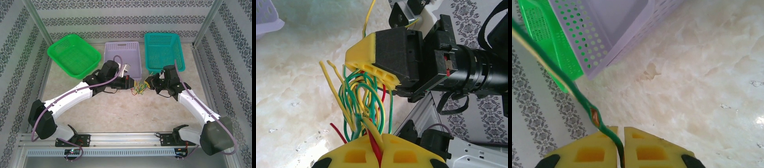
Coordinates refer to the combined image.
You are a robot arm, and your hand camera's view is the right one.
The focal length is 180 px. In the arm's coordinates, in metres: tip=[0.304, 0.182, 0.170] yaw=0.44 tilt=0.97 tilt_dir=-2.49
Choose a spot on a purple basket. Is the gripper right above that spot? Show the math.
Purple basket: at (611, 7)
Spot straight below the gripper: (757, 48)
Error right in the picture ≈ -0.246 m
Error up in the picture ≈ -0.021 m (as if seen from straight overhead; perspective puts the point's pixel above the landing spot)
Picture right, in the arm's axes = (cos(yaw), sin(yaw)) = (cos(0.44), sin(0.44)) = (0.905, 0.426)
Picture up, in the arm's axes = (-sin(yaw), cos(yaw)) = (-0.426, 0.905)
Move = error right × picture right + error up × picture up = -0.246 × (0.905, 0.426) + (-0.021) × (-0.426, 0.905) = (-0.214, -0.124) m
New position = tip + move = (0.304, 0.182) + (-0.214, -0.124) = (0.090, 0.058) m
Distance to move = √((-0.214)² + (-0.124)²) = 0.247 m
Lined up (within 0.02 m)? 0.247 ≥ 0.02, so no
